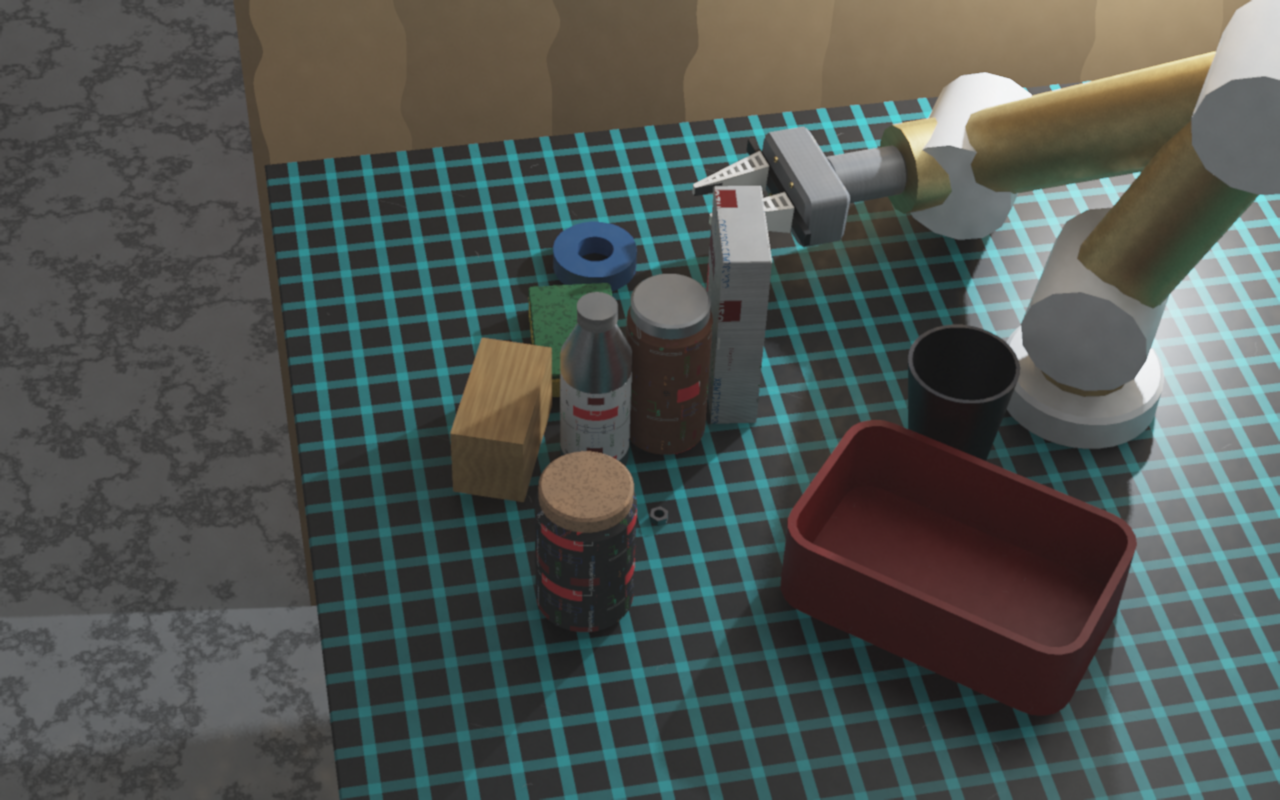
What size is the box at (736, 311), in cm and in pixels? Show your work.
Physical span ≈ 19.3 cm
Edge pixels: (729, 422), (745, 186)
Apparent span = √((745 - 729)² + (422 - 186)²) = 237 px
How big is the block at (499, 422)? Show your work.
Physical span ≈ 12.3 cm
Edge pixels: (479, 494), (522, 344)
Apparent span = √((522 - 479)² + (494 - 344)²) = 156 px
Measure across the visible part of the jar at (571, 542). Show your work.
Physical span ≈ 7.0 cm
Edge pixels: (535, 542), (634, 542)
Apparent span = 634 - 535 = 99 px
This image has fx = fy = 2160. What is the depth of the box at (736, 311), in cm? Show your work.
Depth = focal length × physical span / apparent span = 2160 × 19.3 / 237 = 175.9 cm
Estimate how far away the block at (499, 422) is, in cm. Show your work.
Depth = focal length × physical span / apparent span = 2160 × 12.3 / 156 = 170.3 cm
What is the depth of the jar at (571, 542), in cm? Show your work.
Depth = focal length × physical span / apparent span = 2160 × 7.0 / 99 = 152.7 cm
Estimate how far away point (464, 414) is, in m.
1.635
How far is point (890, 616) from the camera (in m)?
1.545
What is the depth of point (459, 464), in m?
1.644
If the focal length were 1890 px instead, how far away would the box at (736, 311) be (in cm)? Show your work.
Depth = focal length × physical span / apparent span = 1890 × 19.3 / 237 = 153.9 cm
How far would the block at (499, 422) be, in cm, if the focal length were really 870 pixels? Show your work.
Depth = focal length × physical span / apparent span = 870 × 12.3 / 156 = 68.6 cm
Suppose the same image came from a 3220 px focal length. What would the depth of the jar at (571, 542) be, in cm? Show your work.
Depth = focal length × physical span / apparent span = 3220 × 7.0 / 99 = 227.7 cm
